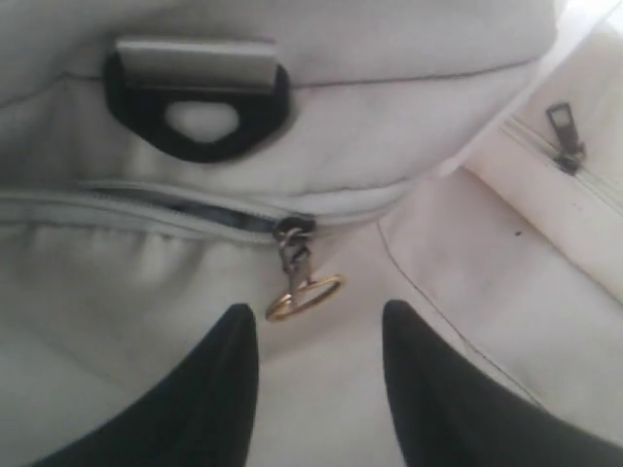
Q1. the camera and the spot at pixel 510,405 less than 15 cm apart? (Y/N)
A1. Y.

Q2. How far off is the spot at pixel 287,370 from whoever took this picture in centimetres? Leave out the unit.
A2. 21.9

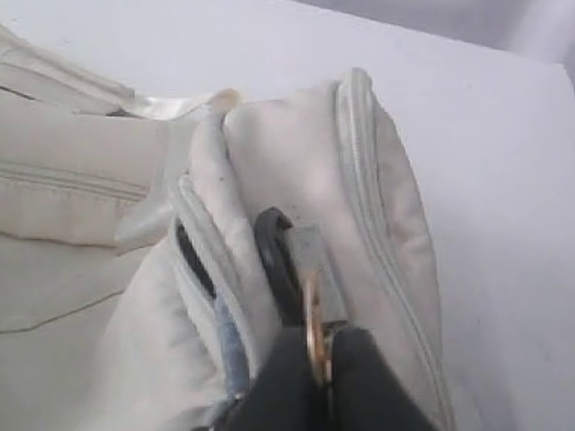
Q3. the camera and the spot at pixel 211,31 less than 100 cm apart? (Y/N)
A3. Y.

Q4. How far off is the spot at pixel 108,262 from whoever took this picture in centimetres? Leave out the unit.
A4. 39.7

